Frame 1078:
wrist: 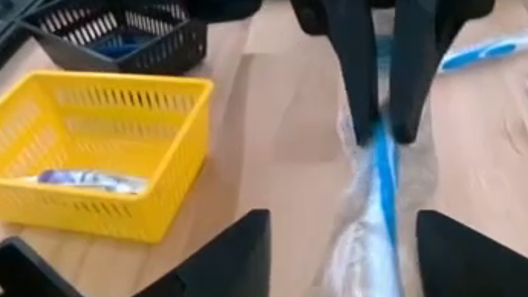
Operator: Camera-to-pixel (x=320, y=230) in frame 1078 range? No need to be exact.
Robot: ~30 cm.
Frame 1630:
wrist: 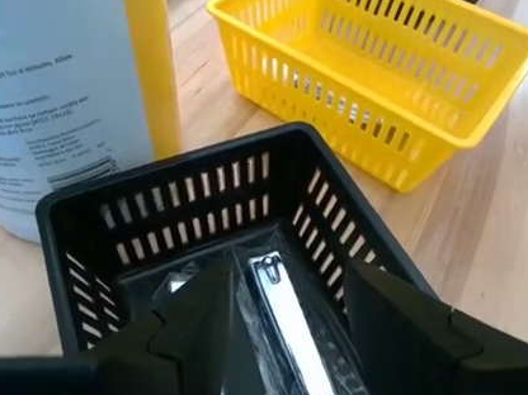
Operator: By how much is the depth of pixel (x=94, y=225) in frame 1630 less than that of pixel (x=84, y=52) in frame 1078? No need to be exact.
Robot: 25 cm.
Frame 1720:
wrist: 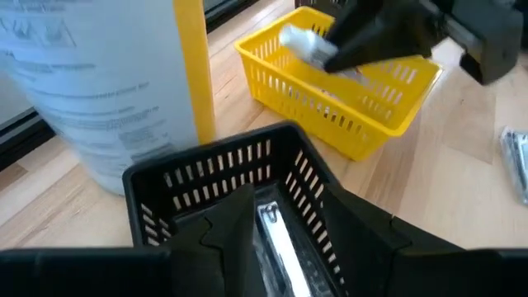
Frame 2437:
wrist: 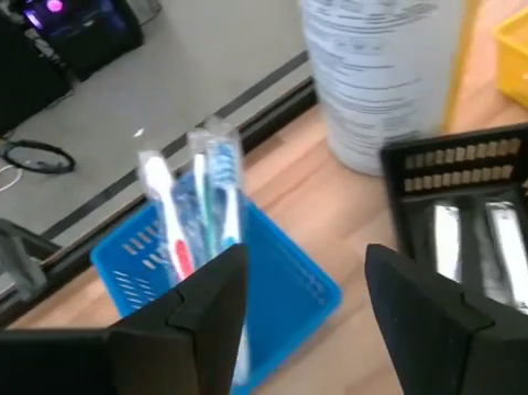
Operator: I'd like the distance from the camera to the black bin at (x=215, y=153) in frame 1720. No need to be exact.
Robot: ~17 cm.
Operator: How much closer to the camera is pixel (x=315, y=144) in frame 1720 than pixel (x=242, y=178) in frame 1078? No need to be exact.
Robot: 11 cm.
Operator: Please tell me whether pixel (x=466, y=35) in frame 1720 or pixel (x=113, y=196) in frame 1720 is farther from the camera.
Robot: Pixel (x=113, y=196) in frame 1720.
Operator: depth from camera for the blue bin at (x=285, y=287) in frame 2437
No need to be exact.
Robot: ~26 cm.
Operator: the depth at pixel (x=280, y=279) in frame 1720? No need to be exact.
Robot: ~16 cm.
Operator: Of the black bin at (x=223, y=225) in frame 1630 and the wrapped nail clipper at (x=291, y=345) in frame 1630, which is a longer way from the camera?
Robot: The black bin.
